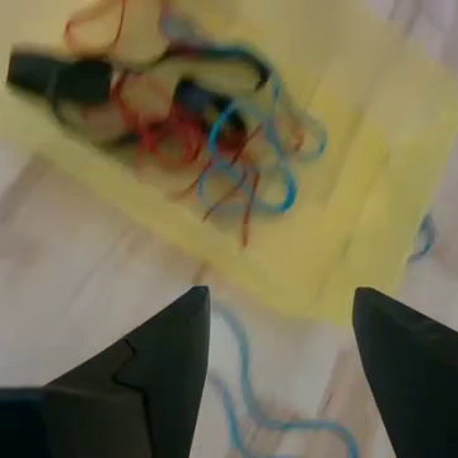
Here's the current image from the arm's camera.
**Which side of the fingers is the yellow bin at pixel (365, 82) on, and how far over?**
right: 8 centimeters

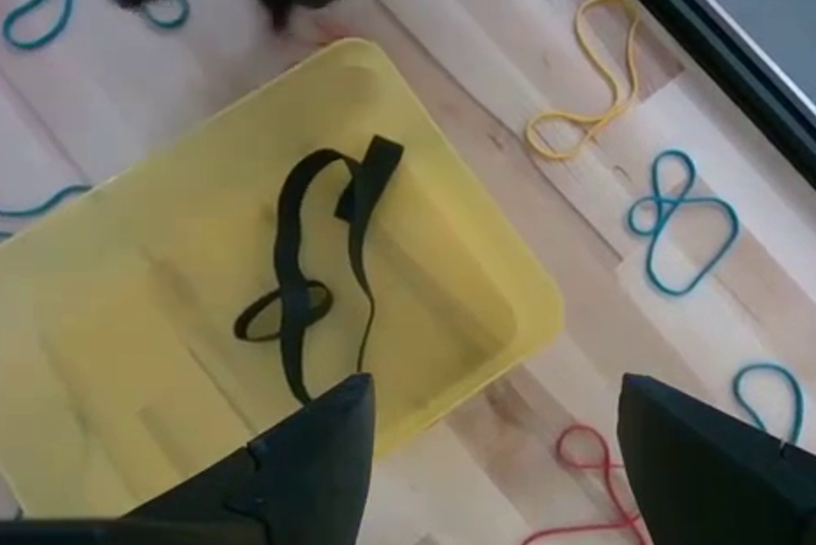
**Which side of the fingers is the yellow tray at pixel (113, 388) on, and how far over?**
left: 20 centimeters

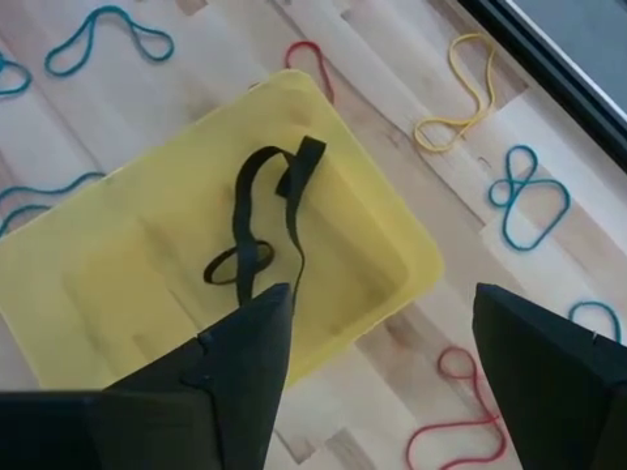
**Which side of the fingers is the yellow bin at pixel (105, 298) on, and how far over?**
left: 20 centimeters

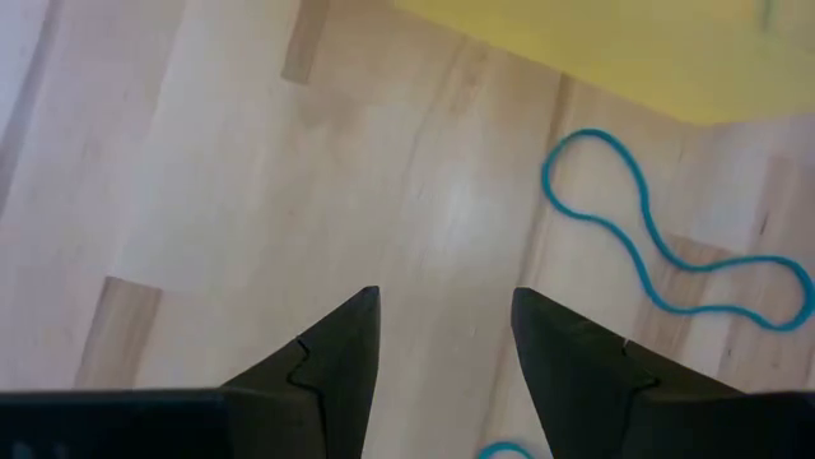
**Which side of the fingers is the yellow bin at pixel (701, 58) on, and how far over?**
right: 12 centimeters

